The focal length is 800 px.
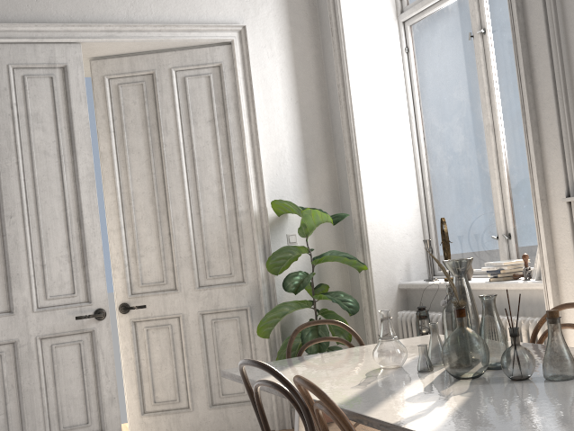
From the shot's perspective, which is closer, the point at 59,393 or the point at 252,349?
the point at 59,393

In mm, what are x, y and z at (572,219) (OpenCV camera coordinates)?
(1340, 17, 3740)

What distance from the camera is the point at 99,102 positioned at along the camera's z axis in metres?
5.80

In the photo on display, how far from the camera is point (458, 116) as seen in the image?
5407 mm

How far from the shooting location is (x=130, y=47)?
567 cm

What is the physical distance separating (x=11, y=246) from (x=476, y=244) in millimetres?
3046

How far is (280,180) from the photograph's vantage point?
5849 millimetres

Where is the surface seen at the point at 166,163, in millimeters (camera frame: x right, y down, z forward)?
(-869, -377, 5775)

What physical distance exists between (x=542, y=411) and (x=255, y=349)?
3784 mm

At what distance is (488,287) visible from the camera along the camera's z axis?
477cm

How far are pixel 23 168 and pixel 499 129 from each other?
306cm

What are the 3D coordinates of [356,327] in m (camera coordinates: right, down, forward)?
(0.52, 0.84, 5.95)

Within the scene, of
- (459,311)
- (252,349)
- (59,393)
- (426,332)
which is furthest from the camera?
(252,349)

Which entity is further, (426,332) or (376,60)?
(376,60)

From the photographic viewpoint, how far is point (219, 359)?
5731mm

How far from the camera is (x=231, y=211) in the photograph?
18.9 ft

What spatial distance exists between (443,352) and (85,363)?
10.6 feet

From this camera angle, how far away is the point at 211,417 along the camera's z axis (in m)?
5.69

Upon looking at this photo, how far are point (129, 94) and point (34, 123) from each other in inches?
31.7

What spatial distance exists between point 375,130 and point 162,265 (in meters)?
1.83

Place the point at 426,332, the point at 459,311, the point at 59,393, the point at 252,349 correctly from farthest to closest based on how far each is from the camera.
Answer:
the point at 252,349, the point at 59,393, the point at 426,332, the point at 459,311

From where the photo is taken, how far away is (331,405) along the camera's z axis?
2.05 meters

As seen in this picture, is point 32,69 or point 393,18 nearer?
point 32,69
